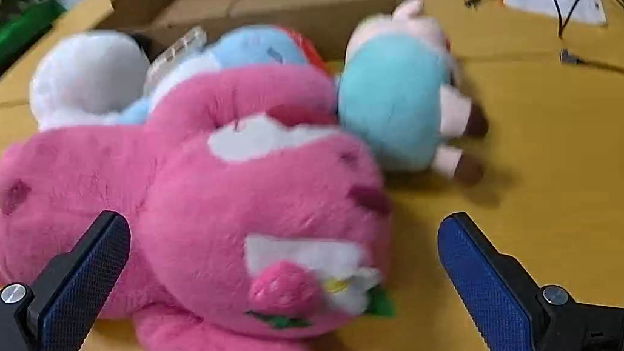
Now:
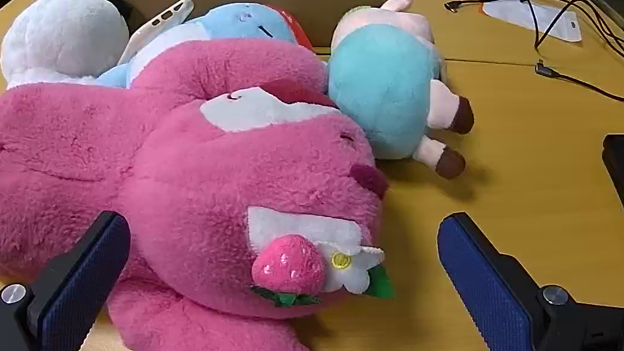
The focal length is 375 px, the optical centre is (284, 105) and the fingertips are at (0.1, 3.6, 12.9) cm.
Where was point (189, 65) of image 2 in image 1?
[197, 98]
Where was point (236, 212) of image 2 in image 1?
[235, 241]
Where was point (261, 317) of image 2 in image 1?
[275, 337]
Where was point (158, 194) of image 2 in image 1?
[166, 226]
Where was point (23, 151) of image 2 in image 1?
[48, 191]
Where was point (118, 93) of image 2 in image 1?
[133, 130]
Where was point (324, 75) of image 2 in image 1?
[332, 93]
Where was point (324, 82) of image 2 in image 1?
[333, 100]
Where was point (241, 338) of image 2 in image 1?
out of view
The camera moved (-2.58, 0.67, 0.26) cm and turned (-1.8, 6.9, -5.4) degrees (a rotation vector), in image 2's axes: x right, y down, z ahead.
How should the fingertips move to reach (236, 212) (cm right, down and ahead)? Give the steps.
Match in image 1: (235, 241)
Lens distortion: small
Without the rotation = (235, 241) rotated by (1.8, -6.9, 5.4) degrees = (177, 224)
Disparity in x = 177 - 236 = -59 px
Pixels from centre = 177 - 284 = -107 px
Depth = (focal length × move right - pixels from centre × move ahead) / disparity = (375 × (-2.58) - (-107) × 0.26) / (-59) = (-967.5 - (-27.82)) / (-59) = -939.68 / (-59) = 15.9 cm
Right of the camera ≈ -2.1 cm
Down from the camera ≈ 4.7 cm
Offset = (right, down, depth) - fingertips = (-2.1, 4.7, 15.9) - (0.1, 3.6, 12.9) = (-2.2, 1.1, 3.0) cm
Between the fingers? no
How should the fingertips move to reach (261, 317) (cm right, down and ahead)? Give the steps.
Match in image 1: (275, 337)
Lens distortion: noticeable, but triangulation still works here
Without the rotation = (275, 337) rotated by (1.8, -6.9, 5.4) degrees = (209, 320)
Disparity in x = 209 - 261 = -52 px
Pixels from centre = 209 - 284 = -75 px
Depth = (focal length × move right - pixels from centre × move ahead) / disparity = (375 × (-2.58) - (-75) × 0.26) / (-52) = (-967.5 - (-19.5)) / (-52) = -948 / (-52) = 18.2 cm
Right of the camera ≈ -1.2 cm
Down from the camera ≈ 11.7 cm
Offset = (right, down, depth) - fingertips = (-1.2, 11.7, 18.2) - (0.1, 3.6, 12.9) = (-1.3, 8.1, 5.3) cm
Between the fingers? no
